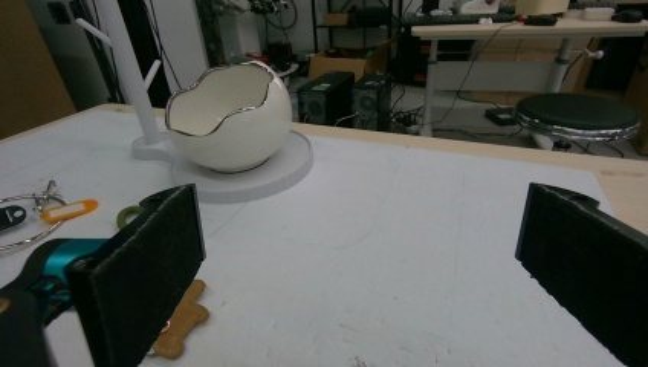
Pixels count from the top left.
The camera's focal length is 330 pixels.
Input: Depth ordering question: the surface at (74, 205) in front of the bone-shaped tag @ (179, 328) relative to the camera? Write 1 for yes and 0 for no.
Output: 0
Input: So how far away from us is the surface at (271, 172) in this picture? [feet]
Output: 1.2
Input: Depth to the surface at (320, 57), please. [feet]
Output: 8.6
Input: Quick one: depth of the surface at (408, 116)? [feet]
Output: 6.7
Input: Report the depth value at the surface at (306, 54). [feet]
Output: 10.1
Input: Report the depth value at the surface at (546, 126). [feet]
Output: 3.1
